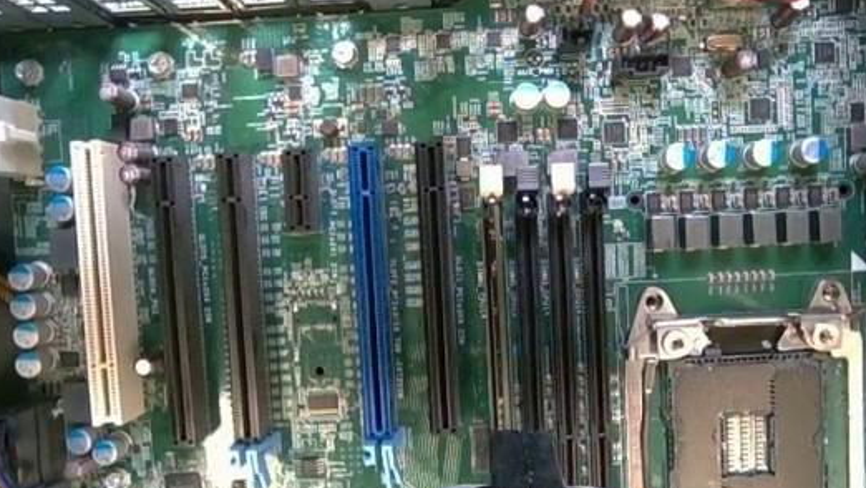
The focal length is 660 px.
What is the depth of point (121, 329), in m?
0.20
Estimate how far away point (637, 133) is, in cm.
20.6
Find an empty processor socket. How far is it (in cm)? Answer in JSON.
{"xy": [754, 435], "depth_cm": 20.9}
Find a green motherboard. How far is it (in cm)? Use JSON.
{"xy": [311, 344], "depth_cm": 21.1}
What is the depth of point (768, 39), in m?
0.20
